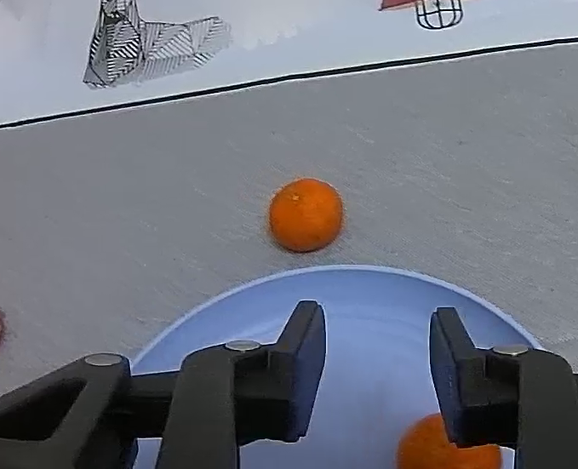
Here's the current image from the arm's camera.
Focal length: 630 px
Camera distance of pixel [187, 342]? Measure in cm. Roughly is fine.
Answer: about 28 cm
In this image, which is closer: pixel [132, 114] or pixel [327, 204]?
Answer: pixel [327, 204]
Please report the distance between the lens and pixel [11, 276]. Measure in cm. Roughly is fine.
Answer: about 36 cm
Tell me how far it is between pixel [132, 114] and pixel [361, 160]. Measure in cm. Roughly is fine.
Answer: about 18 cm
